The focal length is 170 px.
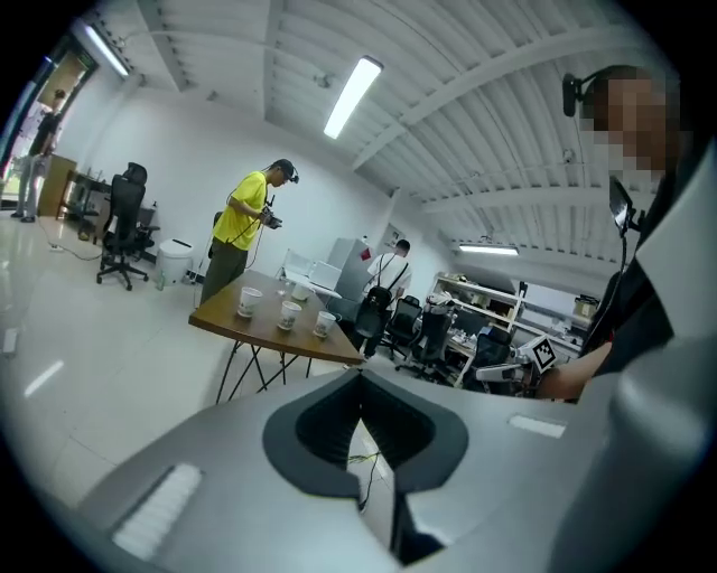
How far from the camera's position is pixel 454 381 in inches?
89.05

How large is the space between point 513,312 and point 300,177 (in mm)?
4157

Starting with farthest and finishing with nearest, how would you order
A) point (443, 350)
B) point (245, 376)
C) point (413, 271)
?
point (413, 271)
point (443, 350)
point (245, 376)

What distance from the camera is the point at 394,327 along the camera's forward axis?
312.8 cm

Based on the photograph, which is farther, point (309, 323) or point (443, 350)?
point (443, 350)

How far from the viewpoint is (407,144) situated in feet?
6.14

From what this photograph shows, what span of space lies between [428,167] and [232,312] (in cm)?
286.8

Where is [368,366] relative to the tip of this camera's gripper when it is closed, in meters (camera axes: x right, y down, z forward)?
(0.137, 1.068, 2.032)

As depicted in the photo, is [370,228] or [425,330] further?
[370,228]

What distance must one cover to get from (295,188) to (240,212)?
1523 mm

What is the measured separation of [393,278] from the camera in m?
2.14

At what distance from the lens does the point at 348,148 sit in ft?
7.73

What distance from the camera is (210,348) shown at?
3.598ft

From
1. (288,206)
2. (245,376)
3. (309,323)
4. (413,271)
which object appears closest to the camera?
(309,323)

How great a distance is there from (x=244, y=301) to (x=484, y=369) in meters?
0.70

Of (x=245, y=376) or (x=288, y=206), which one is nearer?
(x=245, y=376)

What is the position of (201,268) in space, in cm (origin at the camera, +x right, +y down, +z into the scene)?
(-230.1, -23.1, 196.4)

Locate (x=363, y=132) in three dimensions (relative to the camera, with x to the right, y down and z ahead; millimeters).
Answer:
(89, -2154, 1928)

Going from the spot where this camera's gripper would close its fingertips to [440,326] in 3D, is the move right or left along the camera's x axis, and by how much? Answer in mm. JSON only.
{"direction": "right", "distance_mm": 1068}

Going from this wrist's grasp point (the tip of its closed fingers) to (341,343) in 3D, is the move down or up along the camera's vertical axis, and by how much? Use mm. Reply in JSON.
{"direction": "down", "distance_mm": 198}

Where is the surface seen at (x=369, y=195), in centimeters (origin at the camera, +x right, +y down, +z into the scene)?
(21.6, -161.7, 287.3)

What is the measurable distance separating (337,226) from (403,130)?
5.568 feet

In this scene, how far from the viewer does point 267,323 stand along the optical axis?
0.55 meters

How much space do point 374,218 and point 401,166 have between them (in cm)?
102.5

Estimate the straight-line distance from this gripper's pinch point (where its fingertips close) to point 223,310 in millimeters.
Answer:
592

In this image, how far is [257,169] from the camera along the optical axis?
2022mm

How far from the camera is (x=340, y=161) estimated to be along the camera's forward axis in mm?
2528
